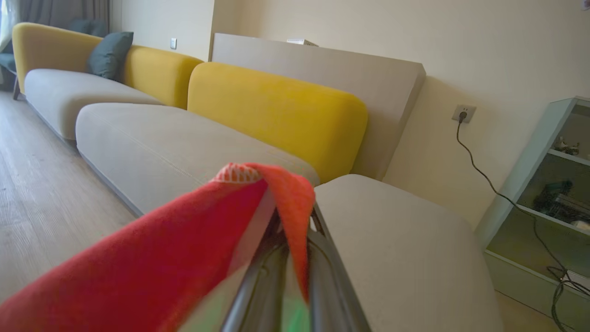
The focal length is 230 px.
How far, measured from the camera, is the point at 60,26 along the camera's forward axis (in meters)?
2.198

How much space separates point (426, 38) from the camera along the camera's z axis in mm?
1188

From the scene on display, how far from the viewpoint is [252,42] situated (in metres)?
1.469

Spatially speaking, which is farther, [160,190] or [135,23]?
[135,23]

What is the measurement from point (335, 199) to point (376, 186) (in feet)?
0.949

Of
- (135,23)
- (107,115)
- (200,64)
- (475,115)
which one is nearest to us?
(107,115)

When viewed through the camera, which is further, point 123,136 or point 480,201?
point 480,201

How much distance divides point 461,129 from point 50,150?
218.1cm

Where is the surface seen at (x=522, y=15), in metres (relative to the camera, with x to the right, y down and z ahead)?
(1.029, -0.672, 0.960)

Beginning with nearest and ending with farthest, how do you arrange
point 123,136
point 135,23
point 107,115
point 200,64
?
point 123,136
point 107,115
point 200,64
point 135,23

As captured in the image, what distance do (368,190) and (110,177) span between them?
953 millimetres

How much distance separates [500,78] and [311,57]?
92.4cm

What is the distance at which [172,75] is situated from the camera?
1458 mm

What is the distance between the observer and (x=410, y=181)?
51.88 inches

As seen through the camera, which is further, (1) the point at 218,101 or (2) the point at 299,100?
(1) the point at 218,101

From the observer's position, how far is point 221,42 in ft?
5.323

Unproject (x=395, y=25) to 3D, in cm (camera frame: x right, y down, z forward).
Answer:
(57.0, -78.6, 126.4)

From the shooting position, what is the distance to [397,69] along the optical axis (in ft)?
3.425

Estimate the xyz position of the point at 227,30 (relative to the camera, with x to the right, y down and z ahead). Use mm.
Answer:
(-524, -1068, 1793)

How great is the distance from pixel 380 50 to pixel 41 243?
1710 mm

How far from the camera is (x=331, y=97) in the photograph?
95.4 centimetres

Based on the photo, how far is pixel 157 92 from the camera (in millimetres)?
1552

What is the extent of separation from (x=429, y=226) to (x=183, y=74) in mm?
1569
